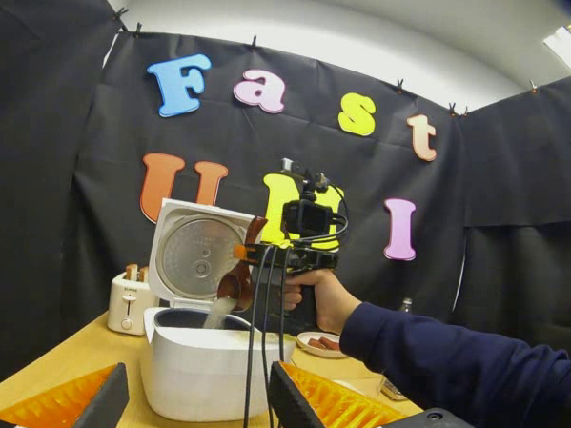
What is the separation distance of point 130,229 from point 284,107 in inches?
32.98

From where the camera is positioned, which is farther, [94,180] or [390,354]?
[94,180]

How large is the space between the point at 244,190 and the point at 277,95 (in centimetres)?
50.0

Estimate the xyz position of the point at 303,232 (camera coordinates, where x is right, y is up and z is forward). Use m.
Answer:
(0.028, -0.031, 0.465)

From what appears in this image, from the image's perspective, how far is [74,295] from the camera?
0.845 meters

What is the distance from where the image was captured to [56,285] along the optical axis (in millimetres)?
809

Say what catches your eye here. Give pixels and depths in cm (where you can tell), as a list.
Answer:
- rice cooker [204, 369]: 33.3 cm
- dark blue sleeve [461, 363]
- wooden spoon [238, 282]: 42.8 cm

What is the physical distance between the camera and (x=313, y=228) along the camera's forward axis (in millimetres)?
478

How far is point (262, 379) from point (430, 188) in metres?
1.293

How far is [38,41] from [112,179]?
25.27 inches

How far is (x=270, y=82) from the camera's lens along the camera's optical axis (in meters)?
1.215

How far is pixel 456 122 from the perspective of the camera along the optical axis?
150.1 centimetres

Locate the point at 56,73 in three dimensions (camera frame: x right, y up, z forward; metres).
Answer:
(-0.704, 0.559, 0.685)

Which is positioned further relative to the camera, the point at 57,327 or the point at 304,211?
the point at 57,327

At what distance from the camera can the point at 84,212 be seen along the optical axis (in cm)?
89.2

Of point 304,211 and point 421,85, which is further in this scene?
point 421,85

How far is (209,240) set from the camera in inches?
23.57

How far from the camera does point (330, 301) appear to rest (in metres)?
0.404
